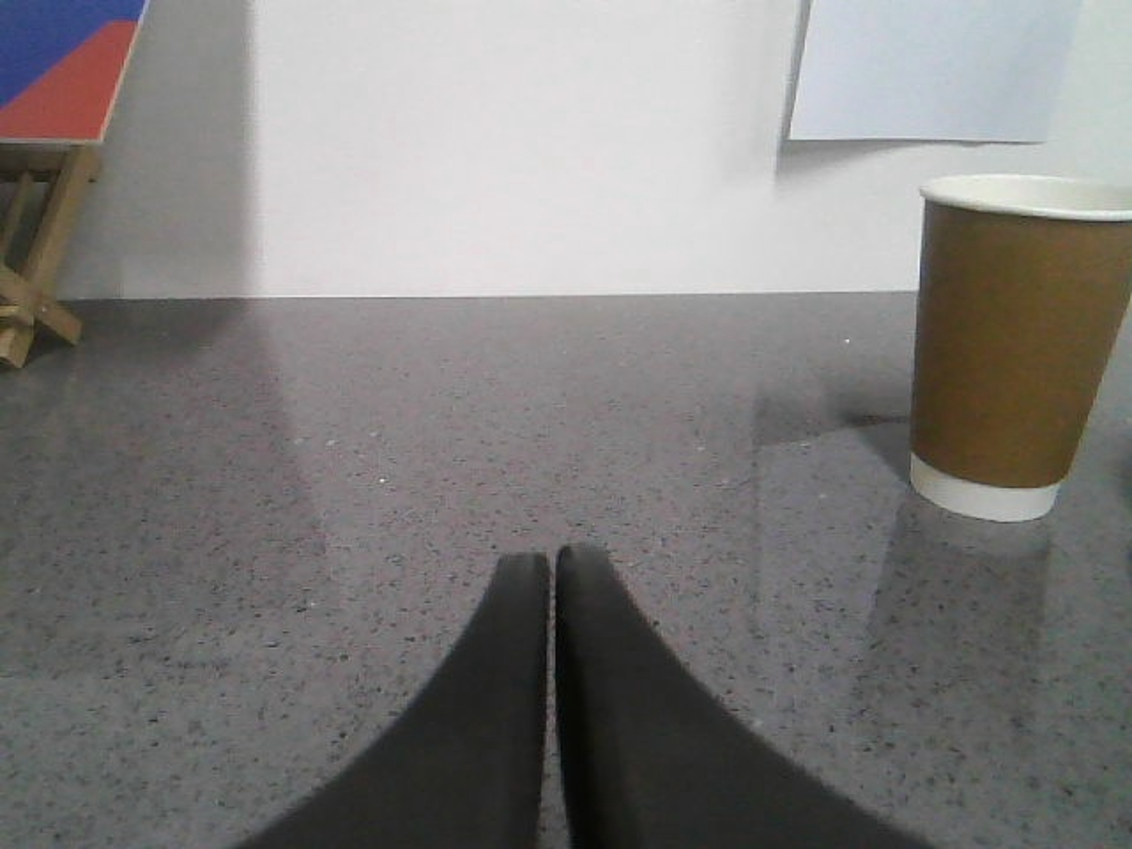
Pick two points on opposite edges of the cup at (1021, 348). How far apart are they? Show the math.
True span ≈ 14.7 cm
Endpoints: (1013, 520), (1030, 175)
Apparent span = √((1030 - 1013)² + (520 - 175)²) = 345 px
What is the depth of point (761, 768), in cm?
6.9
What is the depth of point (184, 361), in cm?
51.2
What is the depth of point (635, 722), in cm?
7.6
